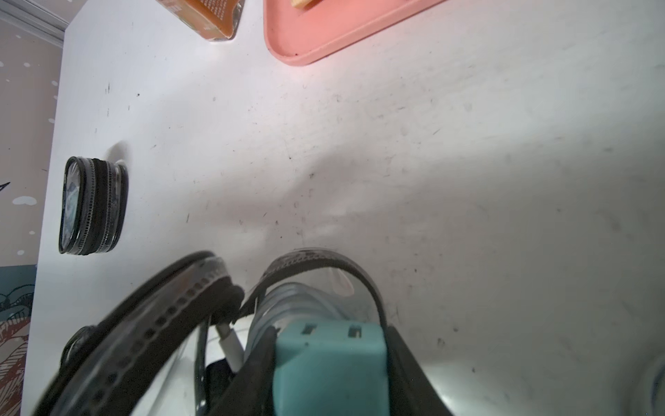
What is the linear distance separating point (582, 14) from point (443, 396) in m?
0.170

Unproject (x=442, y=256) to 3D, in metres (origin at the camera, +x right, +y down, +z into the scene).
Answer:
(0.056, 0.023, 0.116)

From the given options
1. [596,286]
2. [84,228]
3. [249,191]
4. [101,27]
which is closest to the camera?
[596,286]

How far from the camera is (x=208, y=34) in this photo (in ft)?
0.696

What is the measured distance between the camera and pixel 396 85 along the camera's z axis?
0.443 feet

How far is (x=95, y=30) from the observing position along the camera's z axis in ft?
1.301

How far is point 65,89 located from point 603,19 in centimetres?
71.3

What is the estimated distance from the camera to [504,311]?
0.103 meters

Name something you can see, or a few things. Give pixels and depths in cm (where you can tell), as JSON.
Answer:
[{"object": "small teal cube plug charger", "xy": [324, 371], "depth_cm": 7.8}, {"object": "coiled white cable", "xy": [294, 301]}]

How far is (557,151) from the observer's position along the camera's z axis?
0.099 metres

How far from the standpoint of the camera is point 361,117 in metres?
0.144

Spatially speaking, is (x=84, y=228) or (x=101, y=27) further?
(x=101, y=27)

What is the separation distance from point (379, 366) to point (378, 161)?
9.5cm

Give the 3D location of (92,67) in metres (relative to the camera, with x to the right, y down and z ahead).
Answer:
(-0.390, -0.212, 0.381)

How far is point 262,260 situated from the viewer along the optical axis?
0.169 meters

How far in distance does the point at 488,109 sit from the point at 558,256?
6.8 cm

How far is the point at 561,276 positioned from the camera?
0.095 metres

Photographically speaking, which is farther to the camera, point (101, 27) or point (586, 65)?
point (101, 27)
